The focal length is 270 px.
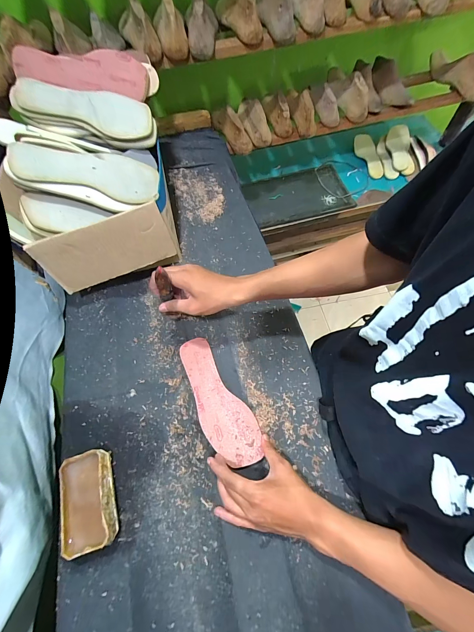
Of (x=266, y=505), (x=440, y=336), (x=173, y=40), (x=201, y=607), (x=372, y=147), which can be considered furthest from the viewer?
(x=372, y=147)

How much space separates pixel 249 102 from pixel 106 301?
777 millimetres

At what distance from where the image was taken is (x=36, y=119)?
50.2 cm

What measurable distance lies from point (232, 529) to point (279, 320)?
0.354 metres

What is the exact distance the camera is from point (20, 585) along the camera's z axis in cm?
46.3

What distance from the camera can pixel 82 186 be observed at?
1.573 ft

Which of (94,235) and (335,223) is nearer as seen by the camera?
(94,235)

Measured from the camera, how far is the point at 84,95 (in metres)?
0.496

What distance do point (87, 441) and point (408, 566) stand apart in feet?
1.560

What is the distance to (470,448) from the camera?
203 mm

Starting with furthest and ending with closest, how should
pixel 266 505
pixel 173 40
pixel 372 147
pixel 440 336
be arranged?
pixel 372 147 → pixel 173 40 → pixel 266 505 → pixel 440 336

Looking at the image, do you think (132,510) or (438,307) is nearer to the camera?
(438,307)

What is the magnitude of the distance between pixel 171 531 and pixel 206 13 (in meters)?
0.981

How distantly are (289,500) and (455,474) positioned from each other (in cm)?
21.3

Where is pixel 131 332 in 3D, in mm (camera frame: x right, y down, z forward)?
(-223, 35, 576)

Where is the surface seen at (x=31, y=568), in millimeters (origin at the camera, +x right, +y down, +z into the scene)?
(-367, 452, 490)

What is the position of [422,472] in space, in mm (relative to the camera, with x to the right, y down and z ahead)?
(170, 143, 252)

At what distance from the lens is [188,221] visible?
0.682 metres

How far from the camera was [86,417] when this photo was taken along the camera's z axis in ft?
1.597

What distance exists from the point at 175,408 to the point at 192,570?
235mm

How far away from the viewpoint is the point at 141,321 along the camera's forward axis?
598 mm

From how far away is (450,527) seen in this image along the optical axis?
22.0 cm

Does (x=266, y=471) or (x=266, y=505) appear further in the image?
(x=266, y=471)
